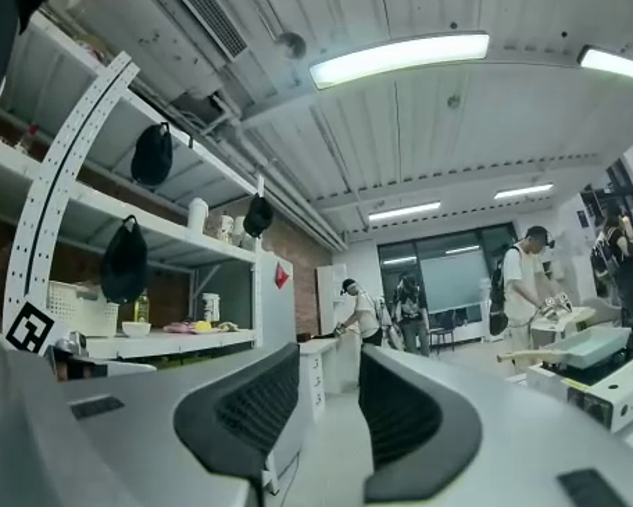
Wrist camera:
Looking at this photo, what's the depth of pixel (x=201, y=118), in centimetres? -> Pixel (x=201, y=118) has a depth from the camera of 162 centimetres.
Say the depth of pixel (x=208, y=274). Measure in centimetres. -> Measured from the camera, pixel (x=208, y=274) is 138 centimetres away.
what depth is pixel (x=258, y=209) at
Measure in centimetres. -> Pixel (x=258, y=209) is at a depth of 121 centimetres.
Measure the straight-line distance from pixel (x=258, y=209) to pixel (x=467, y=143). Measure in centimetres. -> From pixel (x=258, y=209) to pixel (x=467, y=143) it is 278 centimetres.
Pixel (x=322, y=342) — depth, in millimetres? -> In this image, the depth of pixel (x=322, y=342) is roughly 2379 millimetres.
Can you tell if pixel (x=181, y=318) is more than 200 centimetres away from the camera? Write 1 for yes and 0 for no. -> 0
